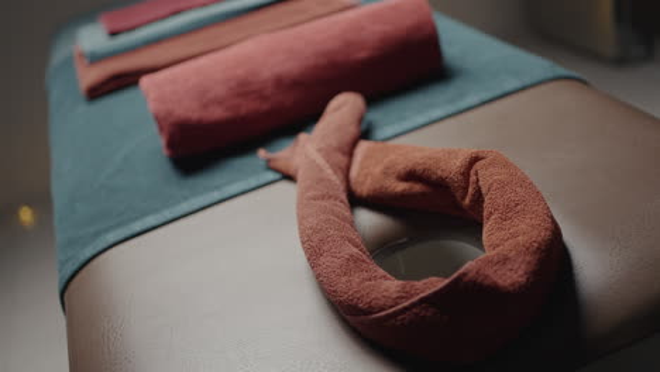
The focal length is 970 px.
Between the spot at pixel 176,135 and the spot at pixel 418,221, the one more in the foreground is the spot at pixel 418,221.
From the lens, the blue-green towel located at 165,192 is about 116.4 cm away.
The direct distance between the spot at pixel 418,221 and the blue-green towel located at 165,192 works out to 32.2 cm.
